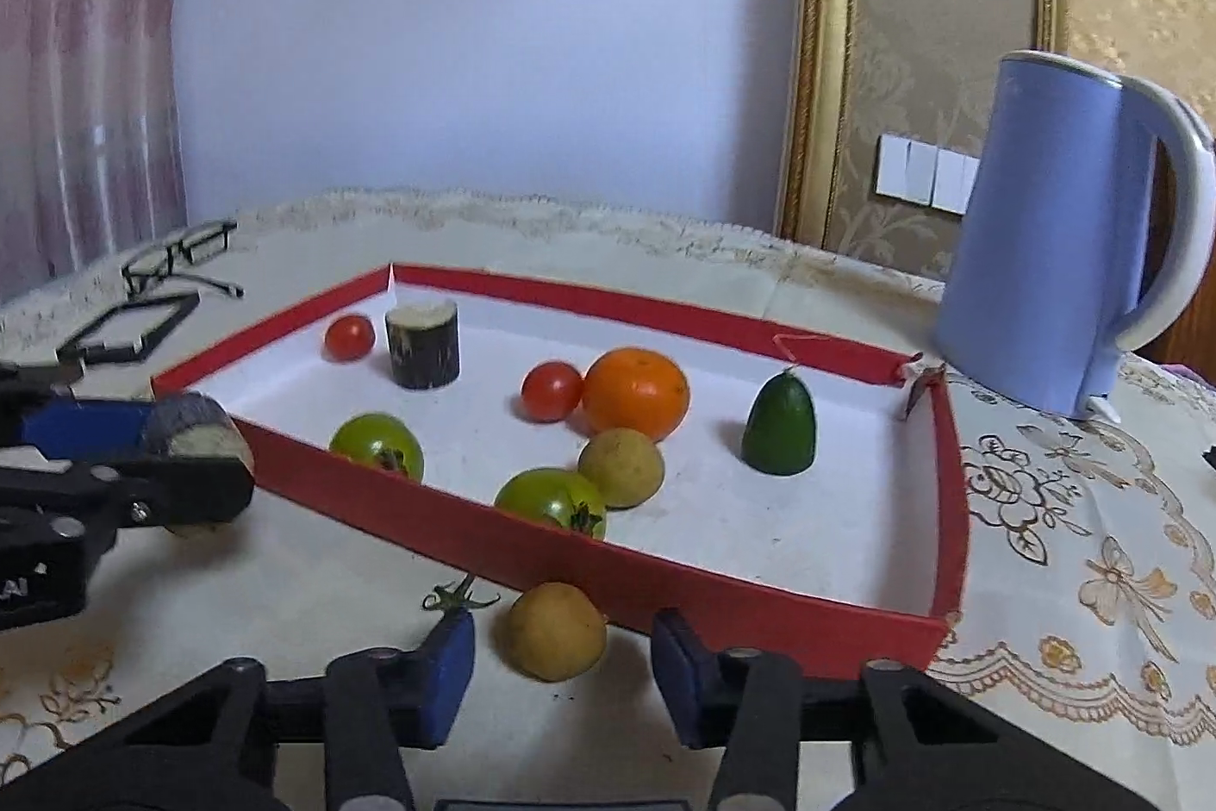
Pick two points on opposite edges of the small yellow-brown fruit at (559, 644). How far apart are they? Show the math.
Actual size ~ 2.6 cm
Opposite edges: (517, 598), (585, 672)
Apparent size = sqrt((585 - 517)**2 + (672 - 598)**2) = 100 px
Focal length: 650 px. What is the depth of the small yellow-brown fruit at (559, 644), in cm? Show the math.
Depth = focal length * actual size / apparent size = 650 * 2.6 / 100 = 16.9 cm
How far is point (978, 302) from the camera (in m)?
0.349
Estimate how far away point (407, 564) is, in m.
0.203
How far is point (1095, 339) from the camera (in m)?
0.294
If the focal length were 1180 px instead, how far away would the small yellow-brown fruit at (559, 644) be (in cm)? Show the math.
Depth = focal length * actual size / apparent size = 1180 * 2.6 / 100 = 30.7 cm
